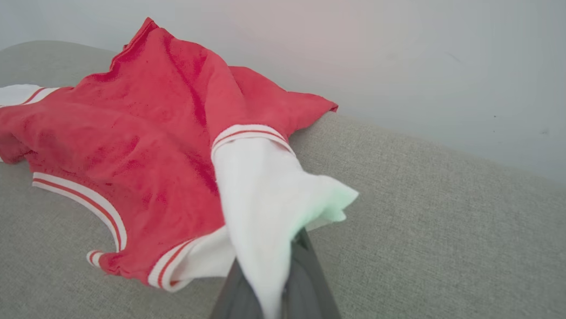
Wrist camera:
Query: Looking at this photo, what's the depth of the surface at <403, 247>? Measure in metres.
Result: 0.208 m or so.
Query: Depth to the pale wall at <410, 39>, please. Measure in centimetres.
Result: Roughly 33.9 cm from the viewpoint.
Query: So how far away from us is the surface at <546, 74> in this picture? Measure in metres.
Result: The camera is 0.320 m from the surface at <546, 74>.
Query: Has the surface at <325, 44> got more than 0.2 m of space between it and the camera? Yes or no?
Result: yes
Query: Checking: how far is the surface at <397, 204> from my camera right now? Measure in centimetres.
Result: Depth: 23.4 cm.
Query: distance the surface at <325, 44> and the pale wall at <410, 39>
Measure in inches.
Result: It comes to 4.2 in.
